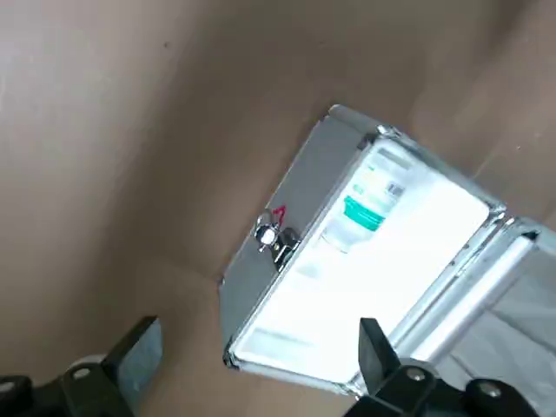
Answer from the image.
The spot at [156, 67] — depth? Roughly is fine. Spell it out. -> thirty centimetres
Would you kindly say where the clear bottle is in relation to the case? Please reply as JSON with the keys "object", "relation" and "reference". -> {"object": "clear bottle", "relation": "in", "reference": "case"}
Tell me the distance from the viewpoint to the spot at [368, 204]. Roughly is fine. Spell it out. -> twenty-six centimetres
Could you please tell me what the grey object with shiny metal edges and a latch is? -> It is an open metal-edged case, with its lid folded back.
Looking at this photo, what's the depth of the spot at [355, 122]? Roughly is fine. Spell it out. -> twenty-seven centimetres
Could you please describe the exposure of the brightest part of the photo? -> The brightest area is overexposed, so it looks washed out to white.
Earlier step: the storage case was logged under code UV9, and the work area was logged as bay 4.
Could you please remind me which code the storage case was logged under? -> The storage case was logged under code UV9.
